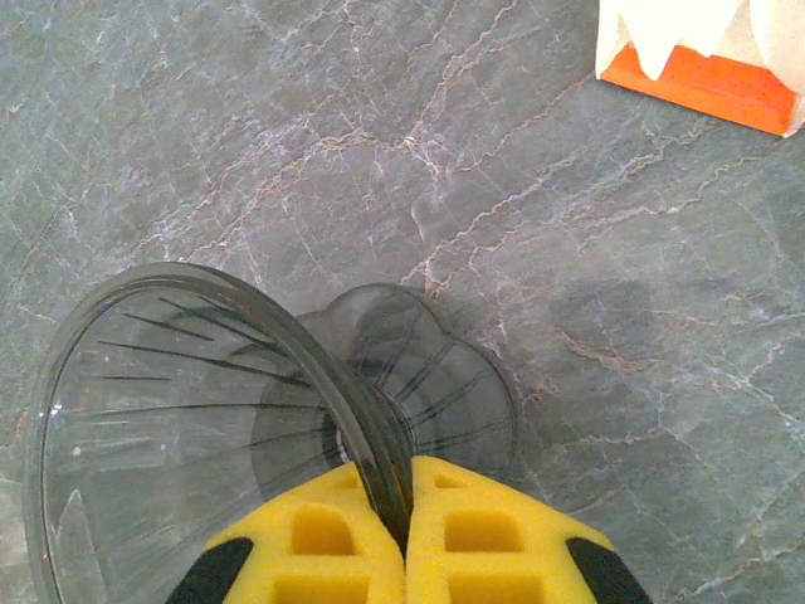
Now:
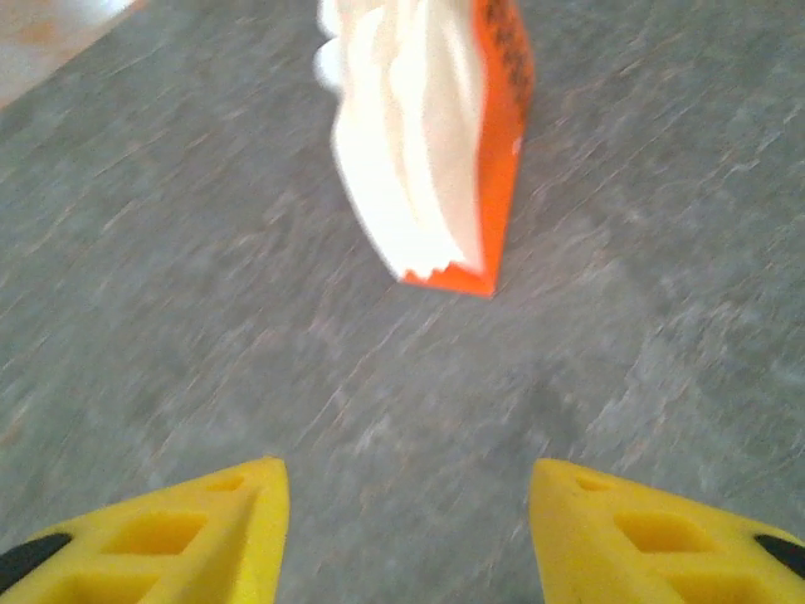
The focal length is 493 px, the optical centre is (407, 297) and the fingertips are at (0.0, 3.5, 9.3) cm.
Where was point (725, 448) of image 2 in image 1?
out of view
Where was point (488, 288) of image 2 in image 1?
[787, 117]
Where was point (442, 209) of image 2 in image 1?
out of view
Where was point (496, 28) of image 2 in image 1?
out of view
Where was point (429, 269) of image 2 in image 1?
[671, 47]
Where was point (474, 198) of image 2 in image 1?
out of view
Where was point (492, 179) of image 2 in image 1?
out of view
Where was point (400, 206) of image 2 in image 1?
out of view
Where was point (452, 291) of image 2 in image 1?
[695, 111]
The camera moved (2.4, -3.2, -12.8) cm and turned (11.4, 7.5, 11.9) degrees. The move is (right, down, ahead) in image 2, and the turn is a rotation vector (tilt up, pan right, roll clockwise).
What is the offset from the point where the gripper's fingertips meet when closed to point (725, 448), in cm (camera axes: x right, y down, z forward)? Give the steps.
Match in image 1: out of view, so can't triangulate
Depth ≈ 23.8 cm
Right of the camera ≈ 15.5 cm
Down from the camera ≈ 7.4 cm
Offset = (right, down, depth) − fingertips = (15.5, 7.4, 23.8) − (0.0, 3.5, 9.3) = (15.5, 3.9, 14.5) cm
Between the fingers? no
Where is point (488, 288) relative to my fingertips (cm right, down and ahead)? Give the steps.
Match in image 1: (787, 117)
Lens distortion: small
With the camera's turn undone = (787, 117) rotated by (-11.4, -7.5, -11.9) degrees = (646, 174)
Disparity in x = 646 − 488 = 158 px
Pixels from centre = 646 − 407 = 239 px
Depth = (focal length × move right − pixels from centre × move ahead) / disparity = (493 × 2.4 − 239 × (-12.8)) / 158 = (1183.2 − (-3059.2)) / 158 = 4242.4 / 158 = 26.9 cm
Right of the camera = (x − centre x) × depth / focal length = (488 − 407) × 26.9 / 493 = 4.4 cm
Down from the camera = (y − centre y) × depth / focal length = (288 − 297) × 26.9 / 493 = -0.5 cm
Offset = (right, down, depth) − fingertips = (4.4, -0.5, 26.9) − (0.0, 3.5, 9.3) = (4.4, -4.0, 17.6) cm
Between the fingers? no
